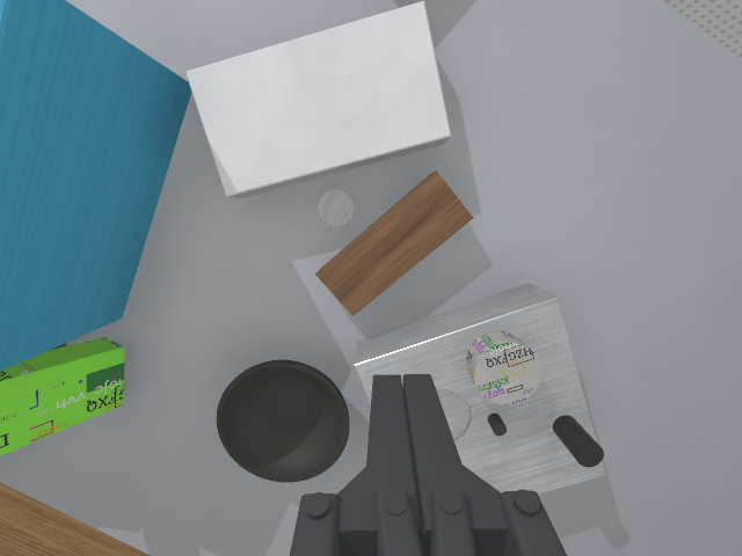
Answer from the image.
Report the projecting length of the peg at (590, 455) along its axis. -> Around 2.5 centimetres
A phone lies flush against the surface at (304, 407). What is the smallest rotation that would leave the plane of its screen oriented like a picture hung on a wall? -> Around 90°
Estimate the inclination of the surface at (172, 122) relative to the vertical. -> Around 0°
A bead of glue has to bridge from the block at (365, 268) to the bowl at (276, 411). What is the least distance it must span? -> Around 4.2 centimetres
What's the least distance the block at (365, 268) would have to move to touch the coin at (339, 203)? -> Around 1.1 centimetres
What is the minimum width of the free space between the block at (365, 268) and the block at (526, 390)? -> Around 2.3 centimetres
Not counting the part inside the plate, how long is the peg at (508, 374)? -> Around 1.8 centimetres
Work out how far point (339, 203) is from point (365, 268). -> Around 4.6 centimetres
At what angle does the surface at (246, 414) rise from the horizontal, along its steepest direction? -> Around 37°
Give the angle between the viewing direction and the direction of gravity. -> Around 11°
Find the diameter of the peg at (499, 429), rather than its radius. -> Around 0.8 centimetres
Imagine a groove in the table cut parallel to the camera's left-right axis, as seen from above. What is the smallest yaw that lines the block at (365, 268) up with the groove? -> Around 40°
